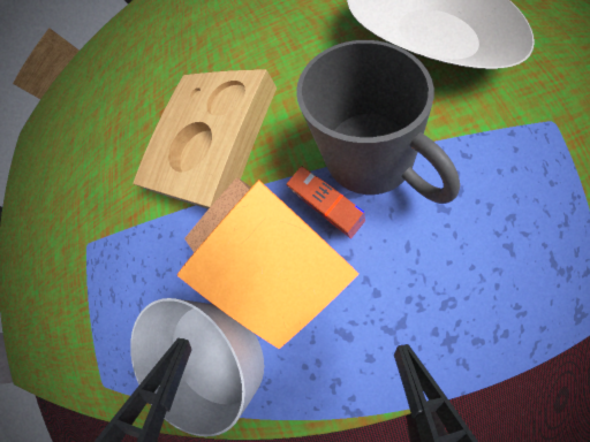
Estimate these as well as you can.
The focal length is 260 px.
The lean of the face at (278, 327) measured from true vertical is 56 degrees.
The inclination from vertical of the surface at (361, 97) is 0 degrees.
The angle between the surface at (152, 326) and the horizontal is 81 degrees.
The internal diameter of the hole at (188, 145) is 5 centimetres.
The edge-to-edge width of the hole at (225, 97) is 4 centimetres.
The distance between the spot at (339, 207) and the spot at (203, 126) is 16 centimetres.
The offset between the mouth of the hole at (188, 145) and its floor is 2 centimetres.
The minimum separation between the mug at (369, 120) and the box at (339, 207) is 1 centimetre.
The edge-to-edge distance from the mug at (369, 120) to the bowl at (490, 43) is 4 centimetres.
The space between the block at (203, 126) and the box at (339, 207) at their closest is 6 centimetres.
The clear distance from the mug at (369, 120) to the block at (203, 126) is 7 centimetres.
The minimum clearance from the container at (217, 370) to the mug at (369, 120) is 13 centimetres.
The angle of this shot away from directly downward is 20 degrees.
